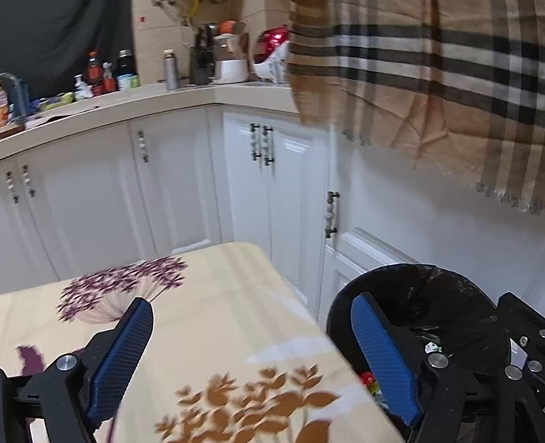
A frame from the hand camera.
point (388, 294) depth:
45.3 centimeters
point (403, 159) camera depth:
48.4 centimeters
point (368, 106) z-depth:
44.4 centimeters
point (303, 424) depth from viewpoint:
17.6 centimeters
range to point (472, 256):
40.6 centimeters
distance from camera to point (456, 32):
26.7 centimeters
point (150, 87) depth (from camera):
132.8 centimeters
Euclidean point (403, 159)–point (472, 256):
20.9 centimeters
